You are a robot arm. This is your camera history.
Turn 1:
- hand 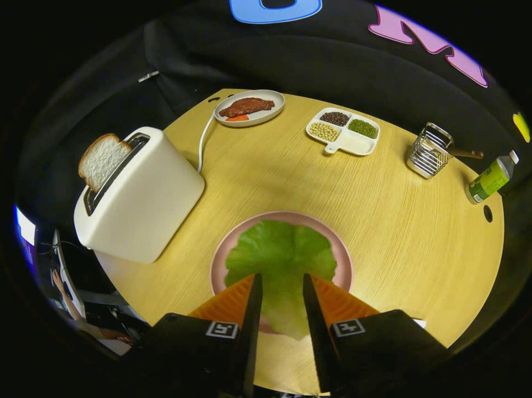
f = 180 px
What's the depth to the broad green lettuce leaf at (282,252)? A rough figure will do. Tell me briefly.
229 mm or so.
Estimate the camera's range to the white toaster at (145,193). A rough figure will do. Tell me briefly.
I'd say 220 mm.
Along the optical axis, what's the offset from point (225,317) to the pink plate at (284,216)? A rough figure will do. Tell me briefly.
187 mm farther.
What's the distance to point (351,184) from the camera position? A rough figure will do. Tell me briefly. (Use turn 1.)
It's about 307 mm away.
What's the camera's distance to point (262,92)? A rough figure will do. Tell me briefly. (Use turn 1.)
Approximately 487 mm.
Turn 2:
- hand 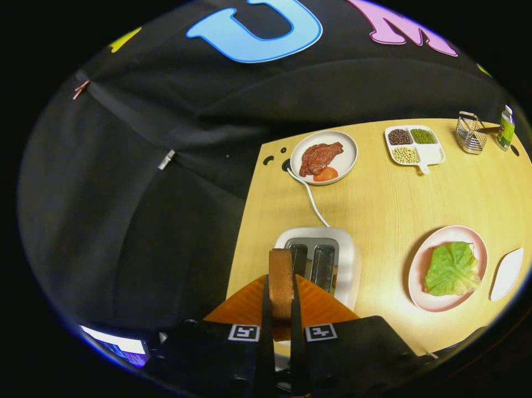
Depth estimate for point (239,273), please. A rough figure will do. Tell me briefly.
Point (239,273) sits about 496 mm away.
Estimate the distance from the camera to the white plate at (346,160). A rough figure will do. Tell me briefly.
Looks like 460 mm.
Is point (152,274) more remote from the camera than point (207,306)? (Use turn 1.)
Yes.
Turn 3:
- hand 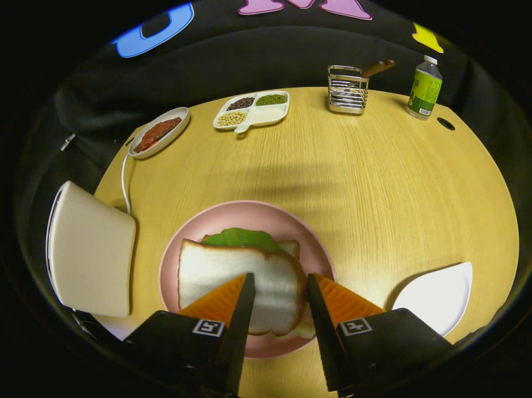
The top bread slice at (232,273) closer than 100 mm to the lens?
No.
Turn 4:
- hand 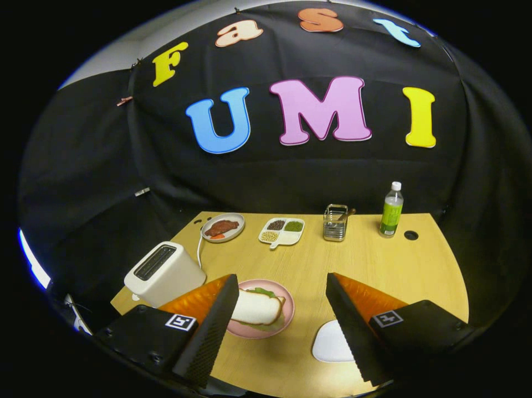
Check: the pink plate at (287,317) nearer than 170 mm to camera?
No.
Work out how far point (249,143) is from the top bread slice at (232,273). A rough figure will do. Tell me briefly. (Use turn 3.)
They're about 243 mm apart.
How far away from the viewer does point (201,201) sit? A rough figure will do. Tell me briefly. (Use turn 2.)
833 mm, roughly.
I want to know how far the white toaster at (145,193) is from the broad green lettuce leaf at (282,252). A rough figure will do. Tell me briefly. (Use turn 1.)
Roughly 214 mm.
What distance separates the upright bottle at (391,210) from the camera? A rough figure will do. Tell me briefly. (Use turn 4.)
Depth: 456 mm.
